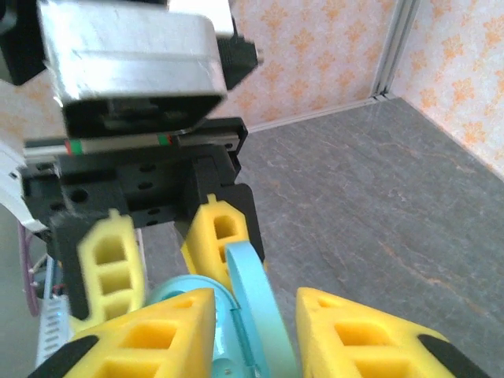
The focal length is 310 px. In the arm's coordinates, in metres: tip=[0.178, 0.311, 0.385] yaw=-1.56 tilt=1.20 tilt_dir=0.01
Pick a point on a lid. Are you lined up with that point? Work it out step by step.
Lid: pixel (256, 307)
Spot straight below the gripper: (256, 302)
Offset right in the image ≈ 0.000 m
Offset up in the image ≈ -0.002 m
Image right, in the arm's axes = (cos(yaw), sin(yaw)) = (cos(-1.56), sin(-1.56)) = (0.011, -1.000)
Image up, in the arm's axes = (-sin(yaw), cos(yaw)) = (1.000, 0.011)
Move = offset right × image right + offset up × image up = 0.000 × (0.011, -1.000) + (-0.002) × (1.000, 0.011) = (-0.002, 0.000) m
Target = tip + move = (0.178, 0.311) + (-0.002, 0.000) = (0.176, 0.311) m
Distance to move = √((-0.002)² + 0.000²) = 0.002 m
Lined up (within 0.02 m)? 0.002 < 0.02, so yes
